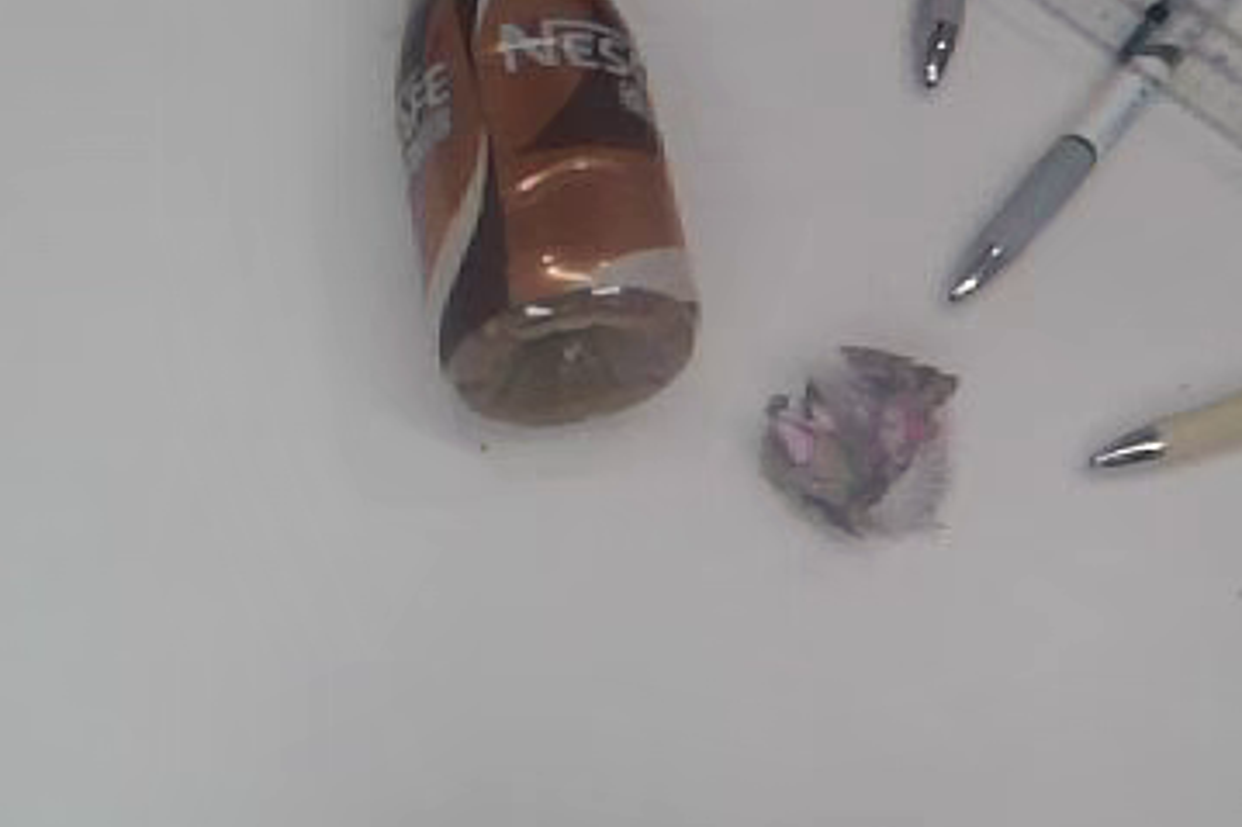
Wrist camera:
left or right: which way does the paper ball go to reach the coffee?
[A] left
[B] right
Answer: A
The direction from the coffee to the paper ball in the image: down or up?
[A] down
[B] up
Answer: A
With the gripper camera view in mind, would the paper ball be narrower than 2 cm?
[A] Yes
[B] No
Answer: B
